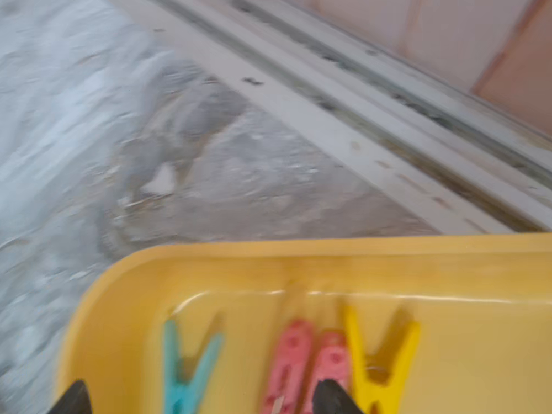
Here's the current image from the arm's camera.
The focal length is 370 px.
Question: distance from camera to the surface at (378, 281), in inches? Answer in JSON.
Answer: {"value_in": 7.1}

Question: the depth at the surface at (378, 141), in inches? Answer in JSON.
Answer: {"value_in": 8.8}

Question: If you stretched a string from the surface at (378, 281) straight to the surface at (378, 141), how long would it be, in inches? Answer in JSON.
Answer: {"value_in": 3.2}

Question: i need the depth for the surface at (384, 382)
(in inches) Answer in JSON.
Answer: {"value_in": 7.0}

Question: How far is the surface at (36, 16) from where the picture was taken, in inches? Answer in JSON.
Answer: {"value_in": 10.6}

Question: depth of the surface at (488, 128)
(in inches) Answer in JSON.
Answer: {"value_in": 9.1}

Question: Estimate depth: the surface at (4, 247). (in inches) Answer in JSON.
Answer: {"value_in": 9.1}

Question: Estimate the camera's range to the surface at (117, 380). (in inches) Answer in JSON.
Answer: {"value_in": 6.8}

